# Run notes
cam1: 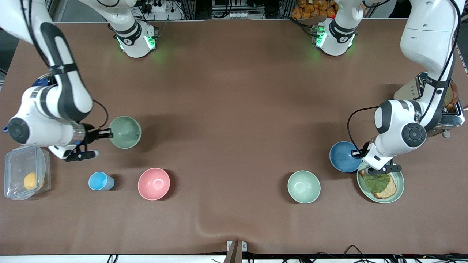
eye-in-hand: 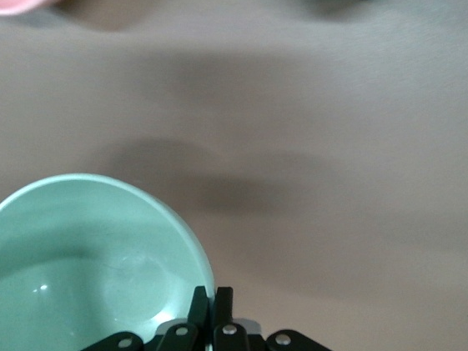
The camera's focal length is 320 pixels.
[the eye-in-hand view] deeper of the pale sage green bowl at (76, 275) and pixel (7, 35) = pixel (7, 35)
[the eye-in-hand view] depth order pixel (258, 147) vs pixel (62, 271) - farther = pixel (258, 147)
